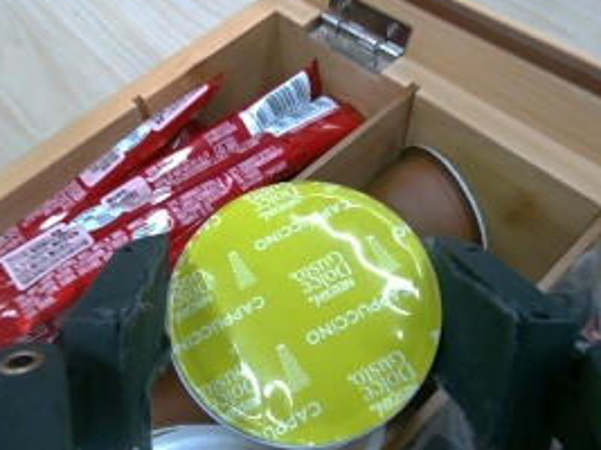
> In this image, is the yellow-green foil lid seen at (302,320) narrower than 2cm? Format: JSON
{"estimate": false}
